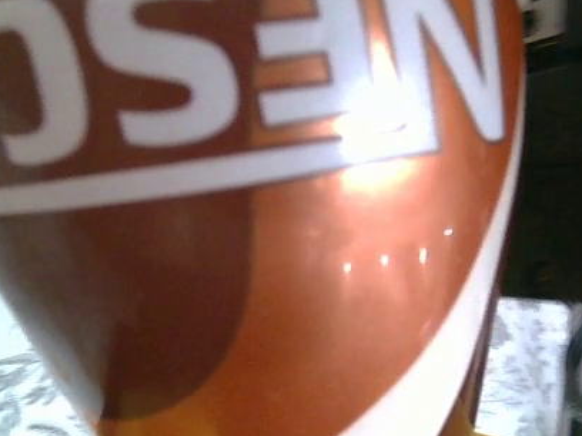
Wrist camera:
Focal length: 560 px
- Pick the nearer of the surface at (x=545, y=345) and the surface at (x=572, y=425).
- The surface at (x=572, y=425) is the nearer one.
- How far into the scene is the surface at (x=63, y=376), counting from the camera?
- Its depth is about 55 millimetres.
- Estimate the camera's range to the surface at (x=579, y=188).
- Maybe 94 millimetres.
